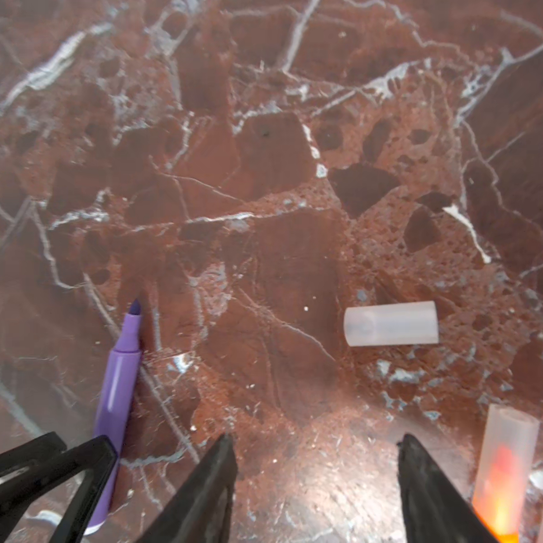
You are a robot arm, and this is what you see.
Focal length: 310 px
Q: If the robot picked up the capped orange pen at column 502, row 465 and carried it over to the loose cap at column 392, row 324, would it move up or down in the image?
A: Up
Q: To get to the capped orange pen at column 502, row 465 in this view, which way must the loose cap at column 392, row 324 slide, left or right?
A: Right
